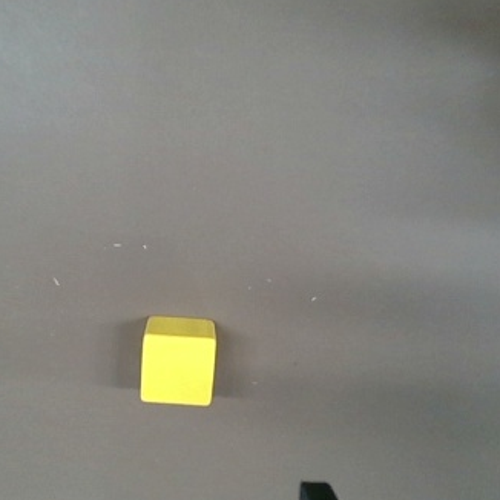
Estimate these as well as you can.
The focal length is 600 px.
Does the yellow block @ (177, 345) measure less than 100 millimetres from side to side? yes
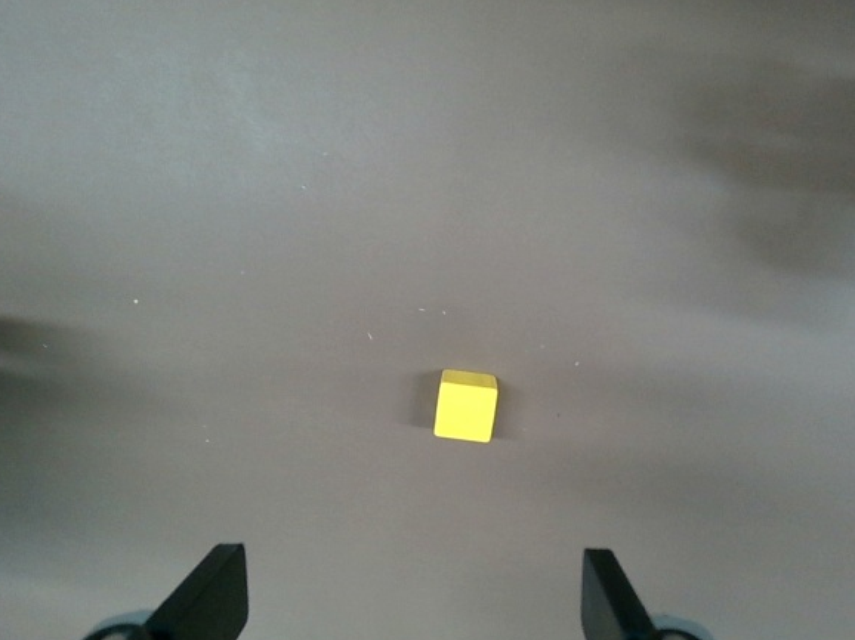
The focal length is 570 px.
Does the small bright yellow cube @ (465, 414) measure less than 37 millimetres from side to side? no
